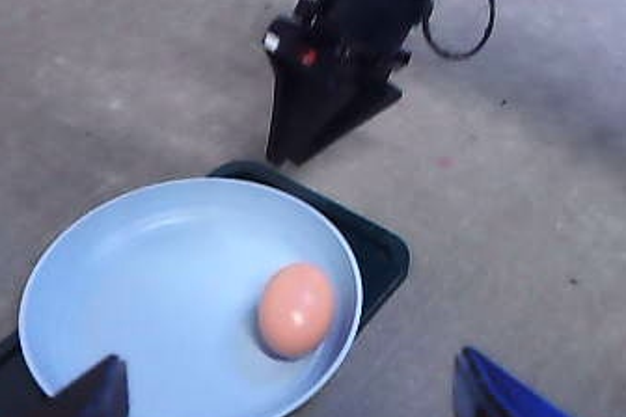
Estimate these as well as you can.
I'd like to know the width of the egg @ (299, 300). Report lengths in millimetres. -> 45 millimeters
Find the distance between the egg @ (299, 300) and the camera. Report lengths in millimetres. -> 494 millimeters
